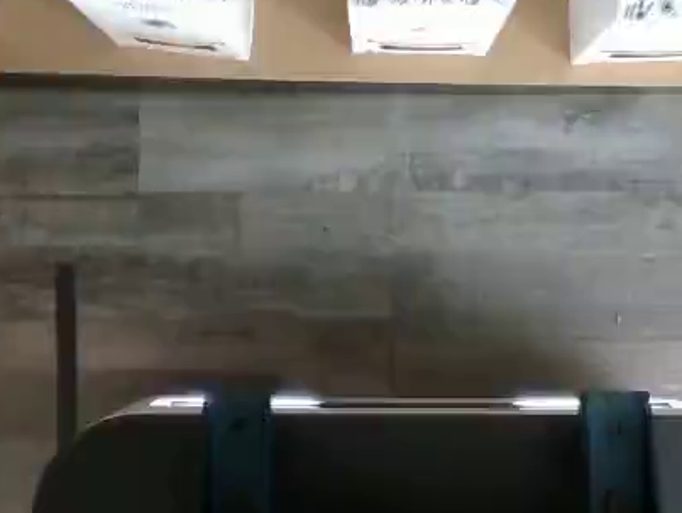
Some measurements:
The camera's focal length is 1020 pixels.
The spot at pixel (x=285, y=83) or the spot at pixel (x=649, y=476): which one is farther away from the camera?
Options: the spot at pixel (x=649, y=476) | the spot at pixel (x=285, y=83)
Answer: the spot at pixel (x=285, y=83)
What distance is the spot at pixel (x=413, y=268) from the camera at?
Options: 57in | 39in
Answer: 39in
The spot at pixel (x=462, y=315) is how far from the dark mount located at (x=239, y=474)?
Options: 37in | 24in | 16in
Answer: 16in
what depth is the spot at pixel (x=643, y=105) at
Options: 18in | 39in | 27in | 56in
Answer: 39in
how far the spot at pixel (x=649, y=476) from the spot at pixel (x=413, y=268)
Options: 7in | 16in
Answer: 16in
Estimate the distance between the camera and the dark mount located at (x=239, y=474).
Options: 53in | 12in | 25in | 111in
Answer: 25in
